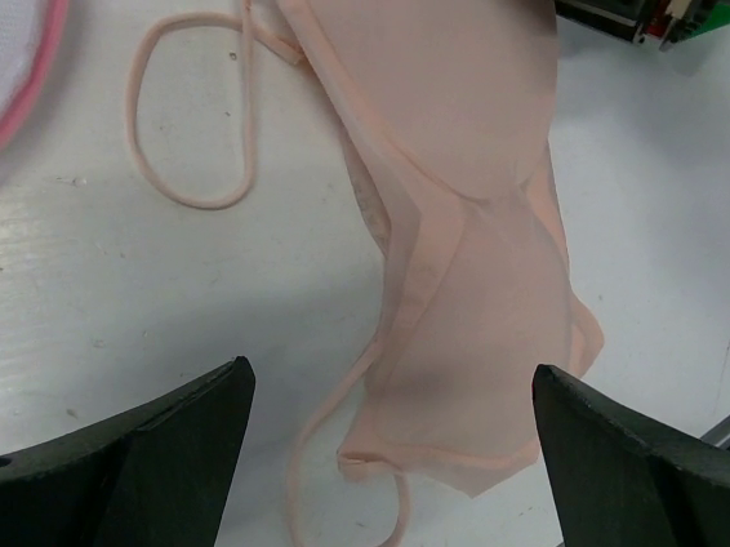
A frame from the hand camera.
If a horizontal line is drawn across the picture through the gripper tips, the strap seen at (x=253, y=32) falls above it.
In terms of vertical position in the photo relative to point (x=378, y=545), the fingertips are further up.
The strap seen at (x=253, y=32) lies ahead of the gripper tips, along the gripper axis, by 129 millimetres.
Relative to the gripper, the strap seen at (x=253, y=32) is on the left.
